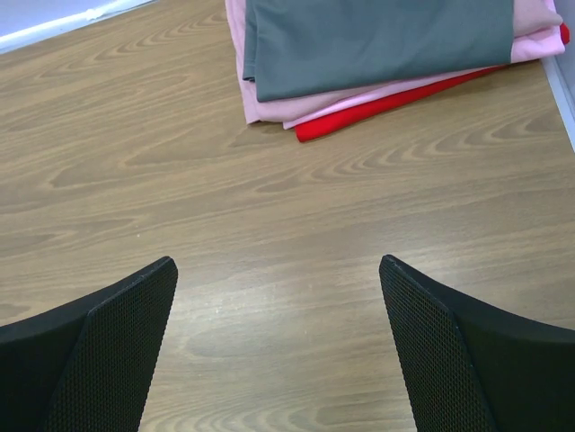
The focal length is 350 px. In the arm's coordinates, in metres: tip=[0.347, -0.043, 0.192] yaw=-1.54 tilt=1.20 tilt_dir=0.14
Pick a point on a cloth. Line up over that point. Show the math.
Cloth: at (544, 44)
Going straight down, the gripper lands at: (335, 299)
Offset right in the picture ≈ 0.191 m
Offset up in the picture ≈ 0.201 m
Picture right, in the arm's axes = (cos(yaw), sin(yaw)) = (cos(-1.54), sin(-1.54)) = (0.031, -1.000)
Picture up, in the arm's axes = (-sin(yaw), cos(yaw)) = (1.000, 0.031)
Move = offset right × picture right + offset up × picture up = 0.191 × (0.031, -1.000) + 0.201 × (1.000, 0.031) = (0.207, -0.185) m
New position = tip + move = (0.347, -0.043) + (0.207, -0.185) = (0.554, -0.228) m
Length of the move = √(0.207² + (-0.185)²) = 0.278 m
Lined up to begin with (within 0.02 m)? 0.278 ≥ 0.02, so no
